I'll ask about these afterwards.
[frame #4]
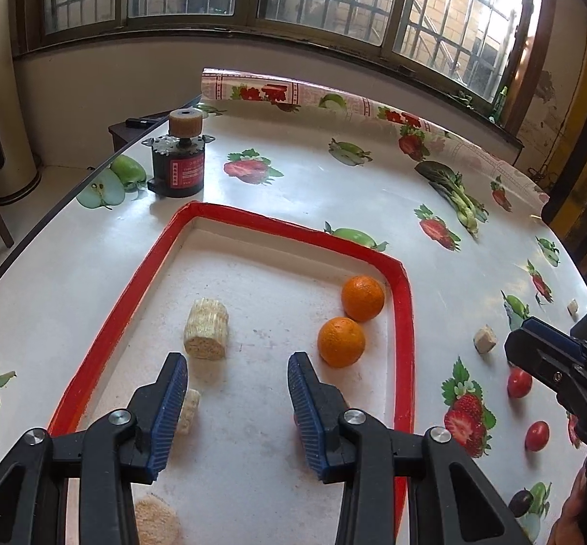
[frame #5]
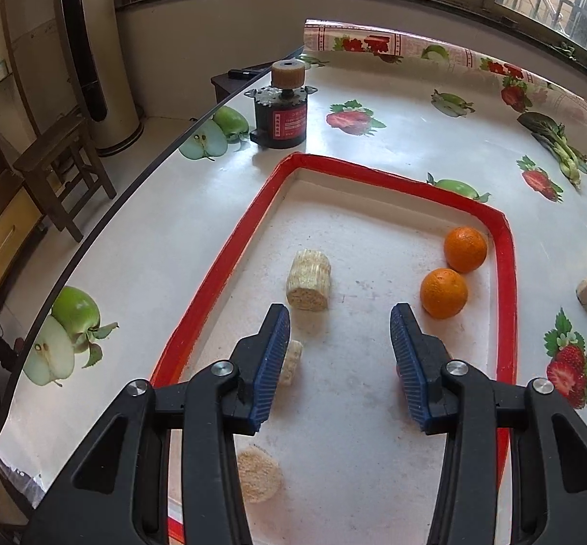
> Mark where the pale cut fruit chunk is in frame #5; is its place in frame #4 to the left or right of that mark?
left
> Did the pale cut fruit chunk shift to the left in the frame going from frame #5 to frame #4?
yes
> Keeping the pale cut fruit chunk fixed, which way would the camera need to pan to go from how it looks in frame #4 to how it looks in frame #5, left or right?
left
